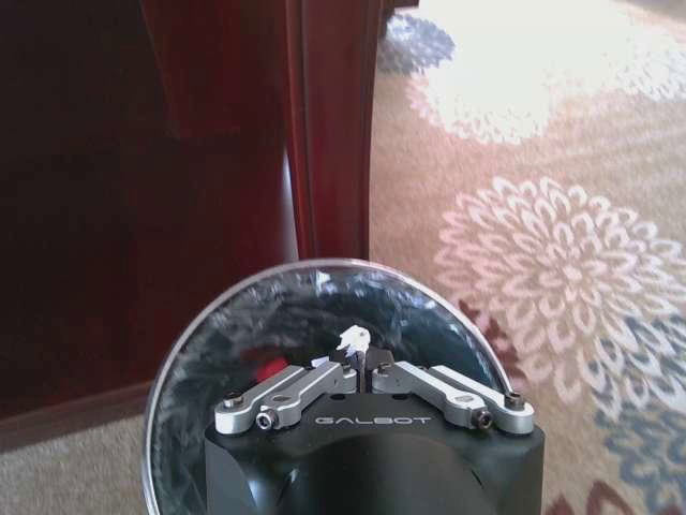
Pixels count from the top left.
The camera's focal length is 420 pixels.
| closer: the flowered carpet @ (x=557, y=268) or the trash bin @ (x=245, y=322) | trash bin |
